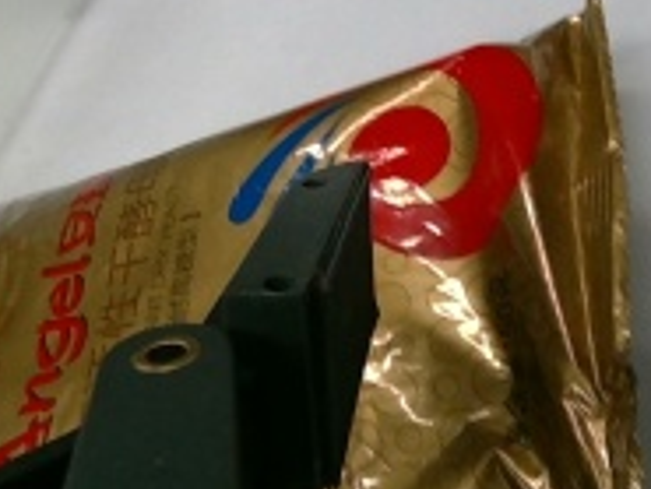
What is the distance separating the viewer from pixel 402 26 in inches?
7.53

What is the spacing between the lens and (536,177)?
0.100m

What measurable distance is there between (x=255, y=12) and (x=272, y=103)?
0.041 metres

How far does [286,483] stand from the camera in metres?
0.077

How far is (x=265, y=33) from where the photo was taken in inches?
8.56

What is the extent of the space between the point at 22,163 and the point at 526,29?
6.01 inches

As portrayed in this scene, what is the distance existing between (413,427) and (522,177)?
0.042 m

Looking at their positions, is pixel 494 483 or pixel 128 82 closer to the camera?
pixel 494 483

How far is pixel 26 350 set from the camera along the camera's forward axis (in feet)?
0.469

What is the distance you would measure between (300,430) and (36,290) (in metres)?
0.097

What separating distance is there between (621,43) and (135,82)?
5.65 inches

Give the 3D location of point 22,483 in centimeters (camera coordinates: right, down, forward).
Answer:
(-2.5, 2.0, 7.1)

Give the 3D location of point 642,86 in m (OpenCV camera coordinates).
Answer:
(0.064, -0.032, 0.146)

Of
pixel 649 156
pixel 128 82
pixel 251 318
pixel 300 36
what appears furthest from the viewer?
pixel 128 82

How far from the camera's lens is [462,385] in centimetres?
9.8

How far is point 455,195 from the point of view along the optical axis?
0.105 metres

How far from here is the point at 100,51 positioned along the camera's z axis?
0.835 feet

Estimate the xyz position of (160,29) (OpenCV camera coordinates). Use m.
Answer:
(-0.050, -0.066, 0.244)

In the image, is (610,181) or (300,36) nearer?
(610,181)

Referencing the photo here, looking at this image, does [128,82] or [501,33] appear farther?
[128,82]

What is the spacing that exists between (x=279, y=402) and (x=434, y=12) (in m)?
0.138

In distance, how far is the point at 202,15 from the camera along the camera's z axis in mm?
237

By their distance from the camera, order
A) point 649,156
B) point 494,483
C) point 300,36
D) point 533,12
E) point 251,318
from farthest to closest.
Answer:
point 300,36 → point 533,12 → point 649,156 → point 494,483 → point 251,318
